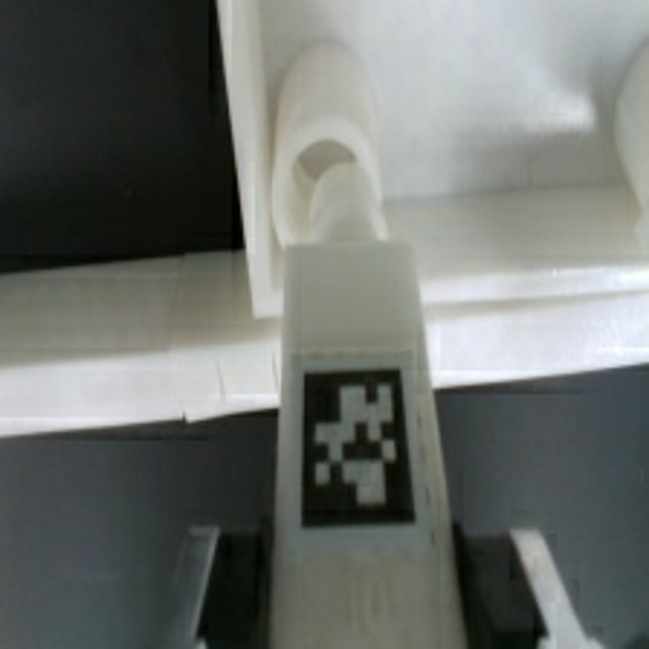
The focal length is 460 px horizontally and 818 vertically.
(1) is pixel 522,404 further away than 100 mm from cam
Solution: yes
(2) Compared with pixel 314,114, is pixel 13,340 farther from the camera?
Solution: yes
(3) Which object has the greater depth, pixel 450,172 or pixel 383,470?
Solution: pixel 450,172
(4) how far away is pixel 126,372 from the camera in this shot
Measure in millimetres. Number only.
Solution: 163
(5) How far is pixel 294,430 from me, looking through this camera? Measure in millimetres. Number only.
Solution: 81
